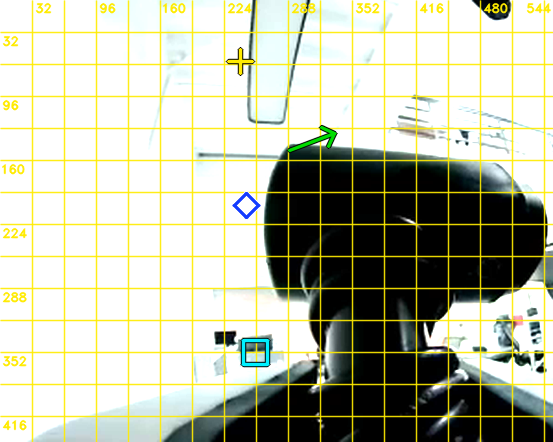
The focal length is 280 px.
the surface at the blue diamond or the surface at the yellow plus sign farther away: surface at the blue diamond
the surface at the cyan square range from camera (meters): 4.26
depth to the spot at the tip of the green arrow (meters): 1.83
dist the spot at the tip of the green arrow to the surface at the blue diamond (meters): 1.32
